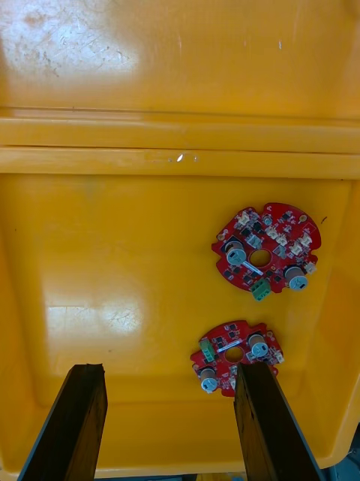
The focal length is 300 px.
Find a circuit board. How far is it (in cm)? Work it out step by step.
Position in the image: (217, 344)
Edges: (197, 375), (274, 336)
Apparent span = √((274 − 197)² + (375 − 336)²) = 86 px
True span ≈ 9.0 cm
Distance = focal length × true span / apparent span = 300 × 9.0 / 86 = 31.4 cm
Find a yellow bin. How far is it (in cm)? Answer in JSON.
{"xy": [119, 159], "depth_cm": 17.1}
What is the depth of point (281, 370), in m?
0.326
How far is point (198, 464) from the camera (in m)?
0.286
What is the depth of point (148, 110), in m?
0.220
